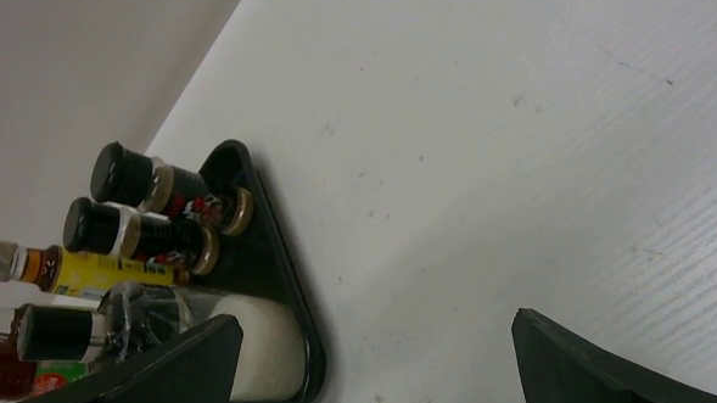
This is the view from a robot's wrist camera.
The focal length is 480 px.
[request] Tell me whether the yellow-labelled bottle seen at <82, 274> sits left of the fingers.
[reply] yes
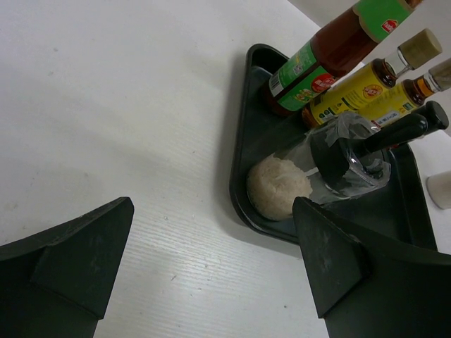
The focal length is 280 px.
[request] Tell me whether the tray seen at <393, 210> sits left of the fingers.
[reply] no
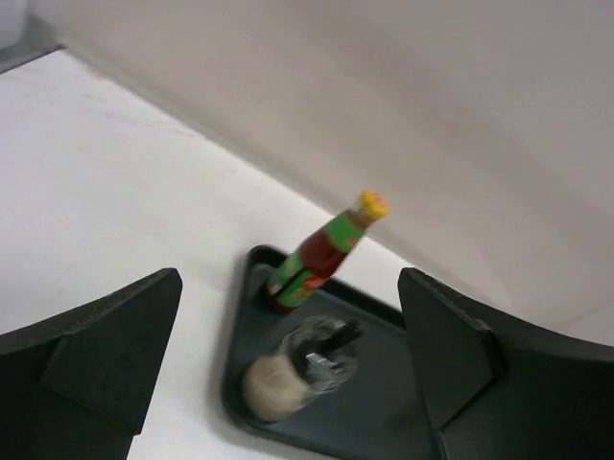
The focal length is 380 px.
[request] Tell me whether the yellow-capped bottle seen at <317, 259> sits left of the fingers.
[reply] no
